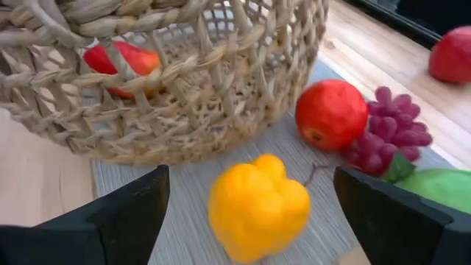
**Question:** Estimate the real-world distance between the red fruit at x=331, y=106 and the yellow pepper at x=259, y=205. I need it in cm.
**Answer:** 12.9 cm

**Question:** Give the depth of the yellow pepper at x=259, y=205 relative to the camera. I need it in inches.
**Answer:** 6.2 in

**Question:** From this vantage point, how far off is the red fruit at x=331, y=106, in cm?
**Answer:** 23.0 cm

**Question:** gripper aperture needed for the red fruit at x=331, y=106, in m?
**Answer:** 0.073 m

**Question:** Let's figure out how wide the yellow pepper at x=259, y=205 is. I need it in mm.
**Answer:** 75 mm

